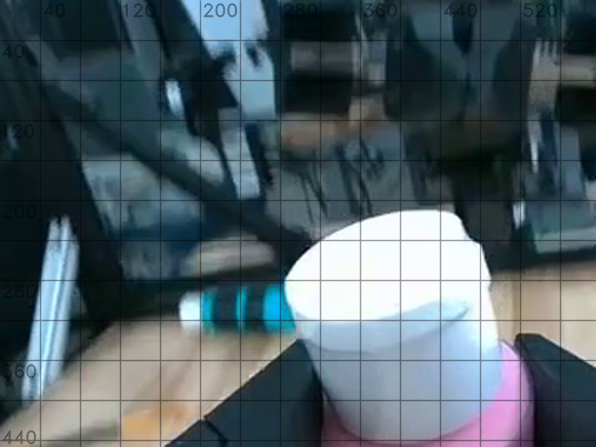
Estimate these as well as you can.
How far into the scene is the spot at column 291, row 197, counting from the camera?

~180 cm

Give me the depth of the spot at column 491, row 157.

~46 cm

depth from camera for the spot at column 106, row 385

~51 cm

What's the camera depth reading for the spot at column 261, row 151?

~175 cm

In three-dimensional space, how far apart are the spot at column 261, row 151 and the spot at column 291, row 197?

~15 cm

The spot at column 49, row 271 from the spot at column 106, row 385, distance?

~13 cm

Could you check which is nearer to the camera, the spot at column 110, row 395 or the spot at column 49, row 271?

The spot at column 110, row 395

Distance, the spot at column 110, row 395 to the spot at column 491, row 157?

~34 cm

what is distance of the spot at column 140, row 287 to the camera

~65 cm

